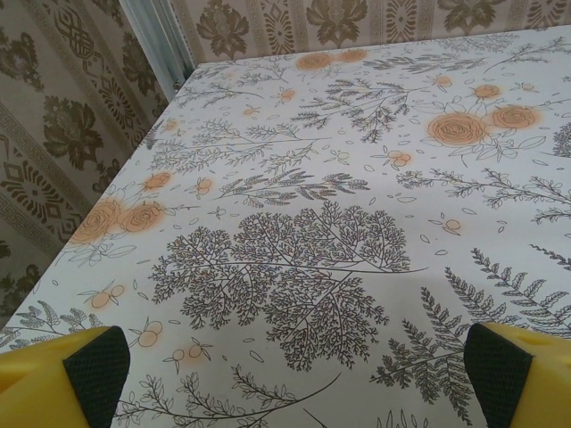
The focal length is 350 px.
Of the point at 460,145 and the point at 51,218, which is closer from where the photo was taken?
the point at 460,145

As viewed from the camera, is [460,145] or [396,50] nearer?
[460,145]

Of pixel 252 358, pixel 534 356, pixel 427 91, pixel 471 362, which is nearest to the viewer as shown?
pixel 534 356

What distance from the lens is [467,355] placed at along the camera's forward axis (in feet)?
0.306

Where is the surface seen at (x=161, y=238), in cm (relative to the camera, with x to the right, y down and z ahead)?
(-8.7, 1.6, 23.8)

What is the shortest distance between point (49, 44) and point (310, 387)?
0.357m

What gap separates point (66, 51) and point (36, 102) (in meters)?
0.064

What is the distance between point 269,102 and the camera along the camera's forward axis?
0.333m

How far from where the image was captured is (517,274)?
17.4 cm

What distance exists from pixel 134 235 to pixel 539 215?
0.256 metres

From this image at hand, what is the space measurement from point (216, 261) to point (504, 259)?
0.162 meters

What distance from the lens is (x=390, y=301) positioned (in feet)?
0.580

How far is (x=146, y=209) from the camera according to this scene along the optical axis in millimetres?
262

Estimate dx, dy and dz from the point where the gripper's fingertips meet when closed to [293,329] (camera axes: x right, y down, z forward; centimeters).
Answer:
(0.0, 2.4, 8.3)

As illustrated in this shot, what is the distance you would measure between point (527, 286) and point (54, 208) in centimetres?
36.6

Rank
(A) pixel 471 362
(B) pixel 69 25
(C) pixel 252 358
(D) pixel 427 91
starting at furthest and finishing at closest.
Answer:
1. (B) pixel 69 25
2. (D) pixel 427 91
3. (C) pixel 252 358
4. (A) pixel 471 362

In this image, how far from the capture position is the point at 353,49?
1.225 feet

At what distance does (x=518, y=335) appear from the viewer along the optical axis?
0.080 metres

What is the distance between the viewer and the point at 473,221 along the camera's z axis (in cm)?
19.9

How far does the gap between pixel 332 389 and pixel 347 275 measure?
0.195 ft

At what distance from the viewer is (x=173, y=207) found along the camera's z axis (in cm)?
25.7

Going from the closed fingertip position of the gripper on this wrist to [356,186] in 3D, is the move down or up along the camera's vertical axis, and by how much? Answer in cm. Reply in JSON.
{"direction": "up", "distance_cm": 5.3}

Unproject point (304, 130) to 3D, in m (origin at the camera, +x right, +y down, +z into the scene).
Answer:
(0.013, -0.070, 0.290)

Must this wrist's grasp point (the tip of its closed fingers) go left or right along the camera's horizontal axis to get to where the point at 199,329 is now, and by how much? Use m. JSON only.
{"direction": "left", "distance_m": 0.050}

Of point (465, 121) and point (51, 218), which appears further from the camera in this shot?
point (51, 218)

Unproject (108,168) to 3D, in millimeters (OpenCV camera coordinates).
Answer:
(-196, -51, 376)

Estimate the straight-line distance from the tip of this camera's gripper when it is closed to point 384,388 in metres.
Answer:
0.081
